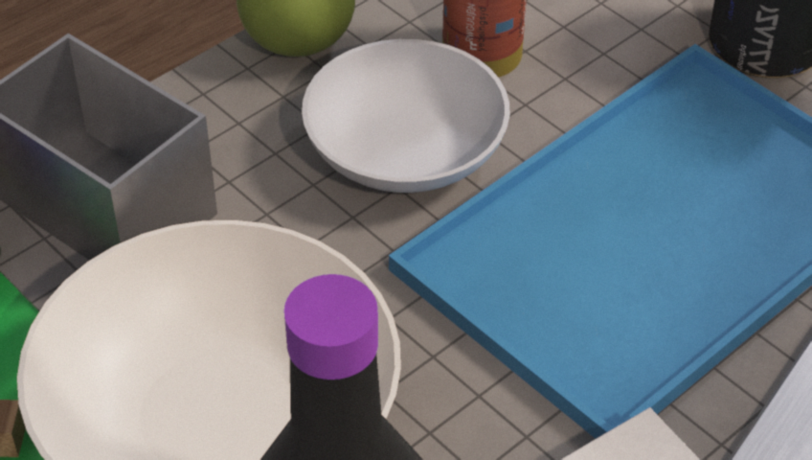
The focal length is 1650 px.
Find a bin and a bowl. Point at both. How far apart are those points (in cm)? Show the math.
Bin: at (105, 142), depth ~ 100.2 cm
Bowl: at (405, 114), depth ~ 102.1 cm
Offset across the image ~ 18.2 cm
Depth offset = 102.1 - 100.2 = 1.9 cm
Distance = sqrt(offset across the image**2 + depth offset**2) = sqrt(18.2**2 + 1.9**2) = 18.3 cm
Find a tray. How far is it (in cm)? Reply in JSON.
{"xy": [632, 242], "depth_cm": 95.0}
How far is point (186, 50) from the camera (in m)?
1.990
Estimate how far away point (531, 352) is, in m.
0.896
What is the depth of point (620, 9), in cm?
109.5
